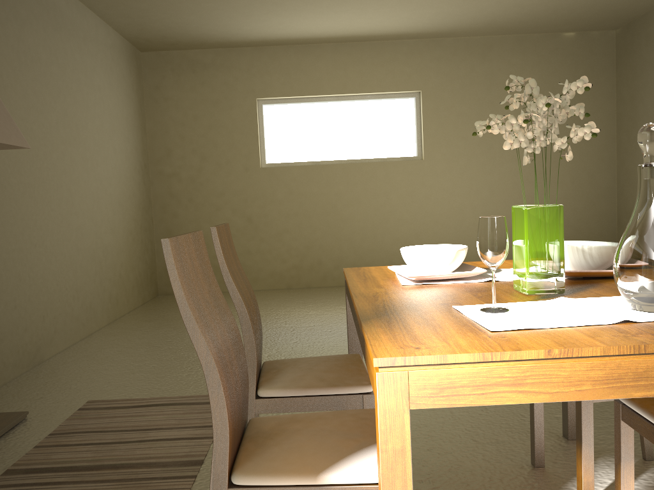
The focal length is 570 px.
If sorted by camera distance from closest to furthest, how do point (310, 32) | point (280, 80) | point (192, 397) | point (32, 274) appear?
point (192, 397)
point (32, 274)
point (310, 32)
point (280, 80)

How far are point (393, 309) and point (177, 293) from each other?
22.1 inches

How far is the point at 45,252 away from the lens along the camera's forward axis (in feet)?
14.0

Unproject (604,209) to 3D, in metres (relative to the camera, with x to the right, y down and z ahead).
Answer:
(3.47, -0.44, 7.09)

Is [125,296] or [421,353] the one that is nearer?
[421,353]

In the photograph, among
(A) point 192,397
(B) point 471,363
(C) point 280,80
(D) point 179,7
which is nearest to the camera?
(B) point 471,363

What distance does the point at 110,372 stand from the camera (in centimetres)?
381

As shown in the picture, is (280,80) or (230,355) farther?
(280,80)

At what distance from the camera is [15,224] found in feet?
12.7

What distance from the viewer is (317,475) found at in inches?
50.2

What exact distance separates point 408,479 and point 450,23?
614cm

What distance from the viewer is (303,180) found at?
23.0 feet

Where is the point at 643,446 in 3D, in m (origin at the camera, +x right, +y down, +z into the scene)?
(1.25, 0.80, 2.24)

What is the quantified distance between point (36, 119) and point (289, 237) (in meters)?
3.42

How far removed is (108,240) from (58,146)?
1232 mm

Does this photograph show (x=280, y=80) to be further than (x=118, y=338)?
Yes

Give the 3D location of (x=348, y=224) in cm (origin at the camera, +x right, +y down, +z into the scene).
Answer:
(27, -26, 707)

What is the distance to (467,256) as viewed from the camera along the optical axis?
7.12m

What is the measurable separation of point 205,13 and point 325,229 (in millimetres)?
2821

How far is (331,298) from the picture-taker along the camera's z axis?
20.6 feet

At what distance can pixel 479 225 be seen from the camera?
4.50 ft

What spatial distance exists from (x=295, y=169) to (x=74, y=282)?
3.11 m

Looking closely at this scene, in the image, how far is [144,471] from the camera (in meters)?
2.34
